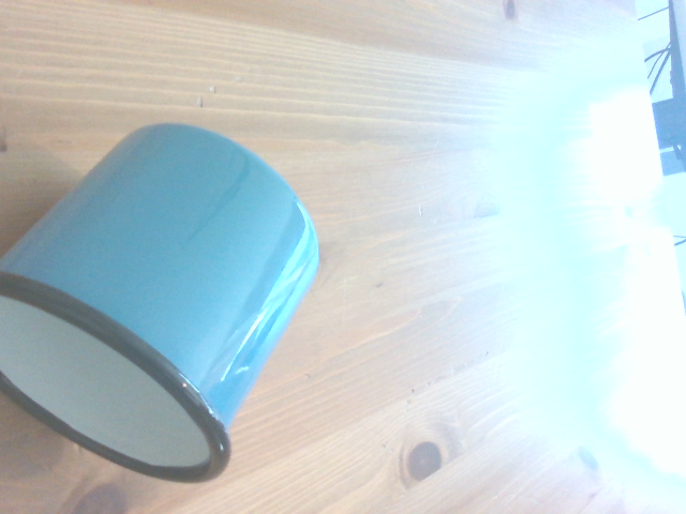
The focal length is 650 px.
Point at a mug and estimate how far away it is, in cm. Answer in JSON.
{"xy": [151, 293], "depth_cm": 16.1}
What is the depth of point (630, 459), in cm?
56.8
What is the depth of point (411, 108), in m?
0.39
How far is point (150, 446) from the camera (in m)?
0.20
